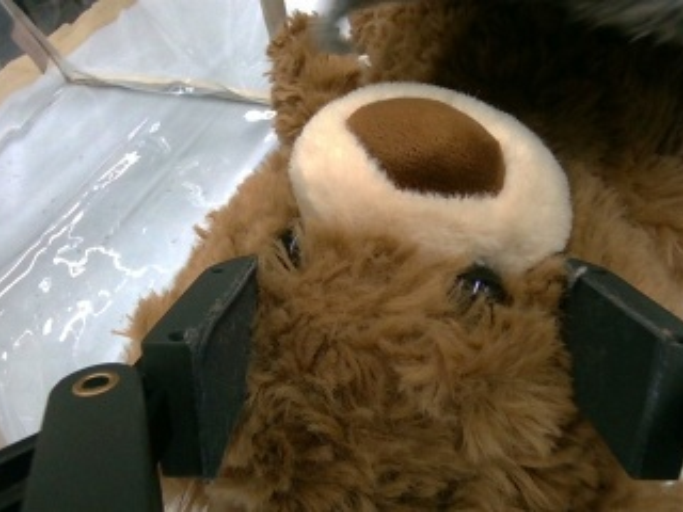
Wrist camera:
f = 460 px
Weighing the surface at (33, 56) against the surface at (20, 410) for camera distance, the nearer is the surface at (20, 410).
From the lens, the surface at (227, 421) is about eighty millimetres away.
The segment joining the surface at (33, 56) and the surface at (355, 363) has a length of three hundred forty-eight millimetres.
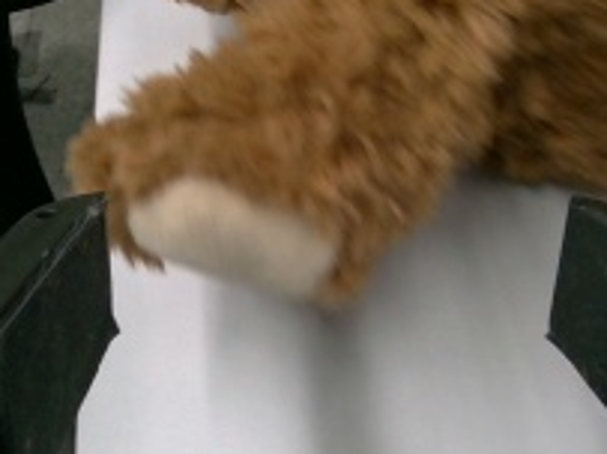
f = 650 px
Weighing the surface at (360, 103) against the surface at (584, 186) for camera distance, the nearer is the surface at (360, 103).
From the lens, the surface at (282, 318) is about one hundred ninety-eight millimetres away.
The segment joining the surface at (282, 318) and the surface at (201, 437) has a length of forty-one millimetres.
